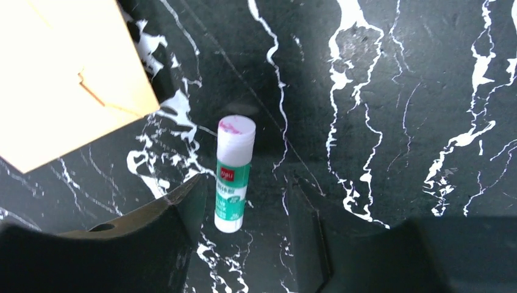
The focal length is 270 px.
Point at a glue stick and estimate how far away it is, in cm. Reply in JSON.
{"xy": [236, 129], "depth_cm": 13.6}
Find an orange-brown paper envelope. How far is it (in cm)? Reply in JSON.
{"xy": [76, 90], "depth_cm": 14.3}
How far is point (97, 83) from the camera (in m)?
0.140
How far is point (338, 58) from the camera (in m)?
0.126
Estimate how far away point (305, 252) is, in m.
0.089
